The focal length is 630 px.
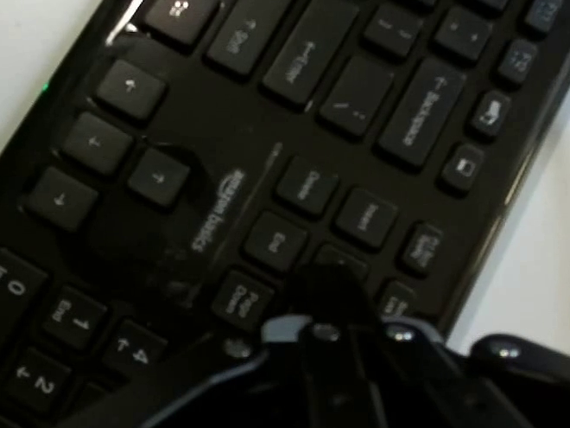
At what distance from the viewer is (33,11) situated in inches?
7.81

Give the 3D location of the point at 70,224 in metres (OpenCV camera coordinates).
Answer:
(-0.059, 0.003, 0.170)

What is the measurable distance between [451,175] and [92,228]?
10.3 cm

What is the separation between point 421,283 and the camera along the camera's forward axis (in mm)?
182

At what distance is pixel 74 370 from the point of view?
0.534ft

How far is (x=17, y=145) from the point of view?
0.176 meters

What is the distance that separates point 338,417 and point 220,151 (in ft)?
0.344

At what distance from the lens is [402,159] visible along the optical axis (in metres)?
0.188

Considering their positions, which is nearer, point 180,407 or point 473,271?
point 180,407

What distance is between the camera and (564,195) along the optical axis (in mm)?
223

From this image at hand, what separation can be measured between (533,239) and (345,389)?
137mm

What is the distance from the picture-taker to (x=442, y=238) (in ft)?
0.610

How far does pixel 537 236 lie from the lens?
0.218 m

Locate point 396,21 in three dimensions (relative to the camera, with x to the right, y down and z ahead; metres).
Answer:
(0.033, -0.058, 0.199)

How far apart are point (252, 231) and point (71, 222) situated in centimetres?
5.0

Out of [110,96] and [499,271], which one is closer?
[110,96]

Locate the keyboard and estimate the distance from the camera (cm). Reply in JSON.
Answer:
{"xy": [133, 222], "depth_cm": 17.4}

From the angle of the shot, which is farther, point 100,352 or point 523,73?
point 523,73
